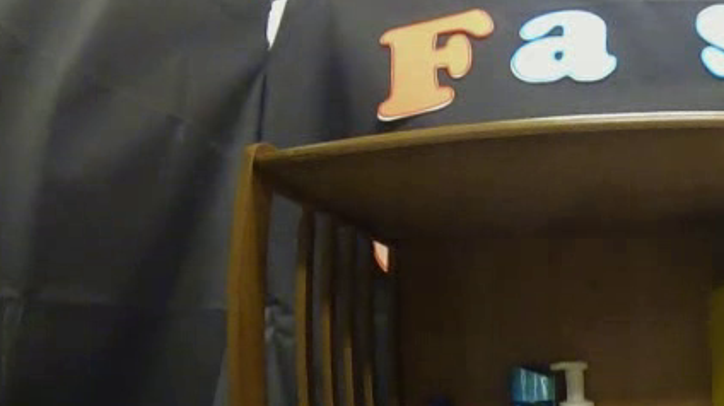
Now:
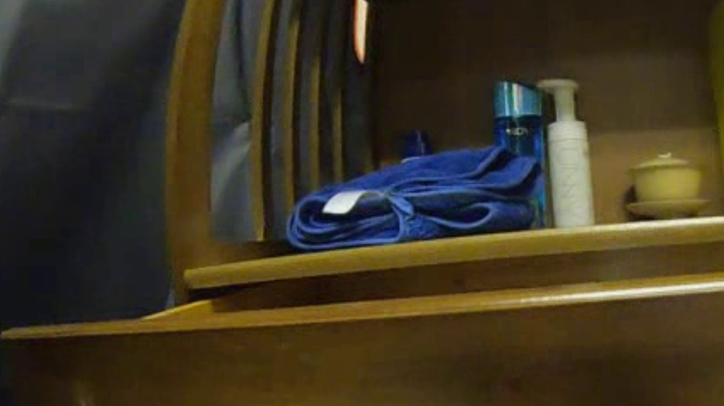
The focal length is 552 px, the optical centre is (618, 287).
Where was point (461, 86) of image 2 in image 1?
[479, 349]
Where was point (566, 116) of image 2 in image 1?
[575, 397]
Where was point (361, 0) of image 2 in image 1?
[379, 247]
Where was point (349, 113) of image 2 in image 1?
[377, 371]
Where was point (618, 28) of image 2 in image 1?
[626, 296]
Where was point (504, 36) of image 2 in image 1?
[518, 298]
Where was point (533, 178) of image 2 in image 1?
out of view
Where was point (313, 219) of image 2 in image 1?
out of view
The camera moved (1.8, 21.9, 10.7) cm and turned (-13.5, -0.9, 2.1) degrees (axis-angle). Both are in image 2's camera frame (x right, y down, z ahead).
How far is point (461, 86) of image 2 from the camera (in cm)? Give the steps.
Same point in image 1: (479, 349)
Lens distortion: too large to triangulate
Estimated depth ≈ 63.8 cm
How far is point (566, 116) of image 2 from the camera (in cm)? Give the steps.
Same point in image 1: (575, 397)
Lens distortion: too large to triangulate
Estimated depth ≈ 59.6 cm
